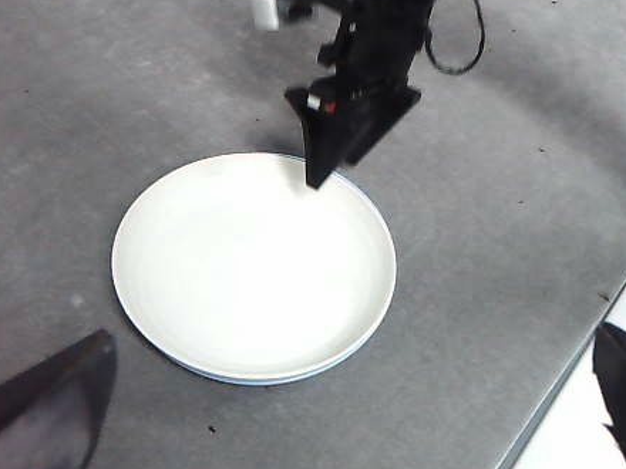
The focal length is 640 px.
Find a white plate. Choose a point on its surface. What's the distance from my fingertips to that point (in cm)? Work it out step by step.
Where the fingertips would meet: pixel (362, 344), depth ≈ 12.3 cm
White plate: pixel (253, 275), depth ≈ 49.0 cm
Forward = object depth − fingertip depth = 49.0 − 12.3 = 36.7 cm
Right of the fingertips ≈ -8.0 cm
Down from the fingertips ≈ 3.5 cm
Total distance = √(forward² + right² + down²) = √(36.7² + (-8.0)² + 3.5²) = 37.7 cm
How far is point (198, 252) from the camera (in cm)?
49.5
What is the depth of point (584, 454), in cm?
44.5
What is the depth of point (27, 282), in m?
0.465
